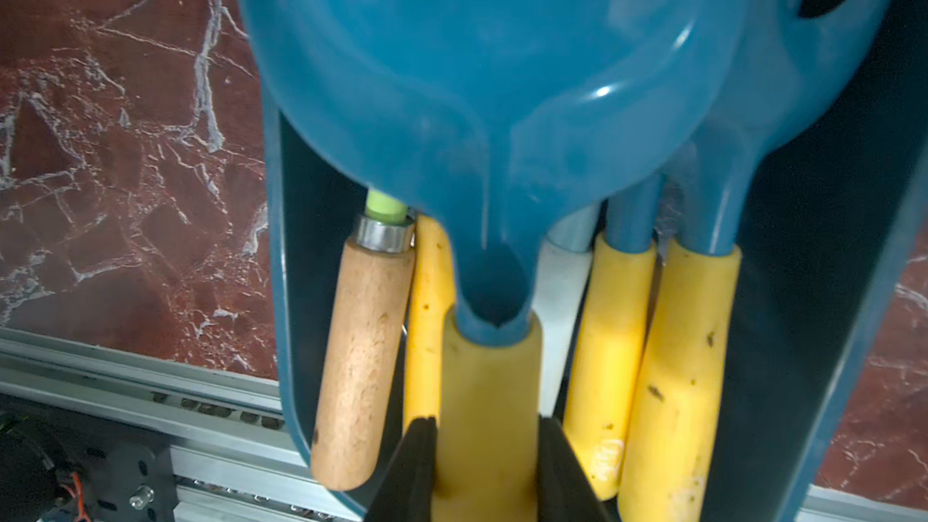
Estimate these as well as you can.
the wooden handle at (374, 273) end-to-end length = 78 mm.
line length the wooden handle at (374, 273) to the dark teal storage box at (780, 416) = 127 mm.
the wooden handle at (374, 273) depth value = 126 mm.
width (the wooden handle at (374, 273)) = 22 mm.
